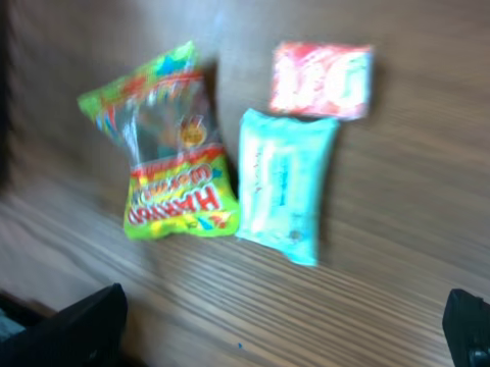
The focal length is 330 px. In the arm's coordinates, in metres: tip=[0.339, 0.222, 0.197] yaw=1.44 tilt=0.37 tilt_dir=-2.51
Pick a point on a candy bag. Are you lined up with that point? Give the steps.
Candy bag: at (286, 144)
Spot straight below the gripper: (347, 184)
Gap right in the picture ~ -0.050 m
Gap up in the picture ~ 0.037 m
Picture right, in the arm's axes = (cos(yaw), sin(yaw)) = (cos(1.44), sin(1.44)) = (0.130, 0.991)
Picture up, in the arm's axes = (-sin(yaw), cos(yaw)) = (-0.991, 0.130)
Move = gap right * picture right + gap up * picture up = -0.050 * (0.130, 0.991) + 0.037 * (-0.991, 0.130) = (-0.043, -0.045) m
Goal = tip + move = (0.339, 0.222) + (-0.043, -0.045) = (0.296, 0.177) m
Distance to move = sqrt((-0.043)**2 + (-0.045)**2) = 0.062 m
Lined up (within 0.02 m)? 0.062 >= 0.02, so no
